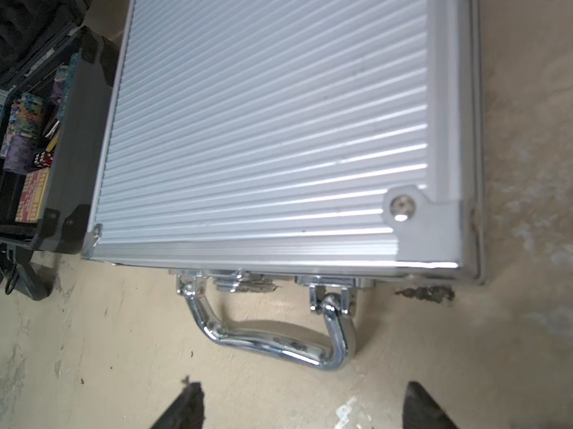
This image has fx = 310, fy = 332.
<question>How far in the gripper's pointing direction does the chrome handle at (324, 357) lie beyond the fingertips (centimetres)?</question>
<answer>Around 4.8 centimetres to go.</answer>
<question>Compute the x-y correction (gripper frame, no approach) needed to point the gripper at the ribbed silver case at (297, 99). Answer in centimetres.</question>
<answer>The in-plane displacement from the gripper axis to the ribbed silver case at (297, 99) amounts to 0.3 centimetres to the left and 7.7 centimetres up.</answer>
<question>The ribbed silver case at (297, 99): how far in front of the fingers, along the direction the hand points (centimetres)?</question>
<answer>The ribbed silver case at (297, 99) is 6.1 centimetres ahead.</answer>
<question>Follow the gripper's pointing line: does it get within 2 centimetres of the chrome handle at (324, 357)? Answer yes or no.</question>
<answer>No</answer>
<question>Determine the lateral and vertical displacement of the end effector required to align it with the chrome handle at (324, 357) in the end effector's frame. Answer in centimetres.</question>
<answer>The sideways and vertical offset from the gripper's axis to the chrome handle at (324, 357) is 1.0 centimetres to the right and 3.4 centimetres down.</answer>
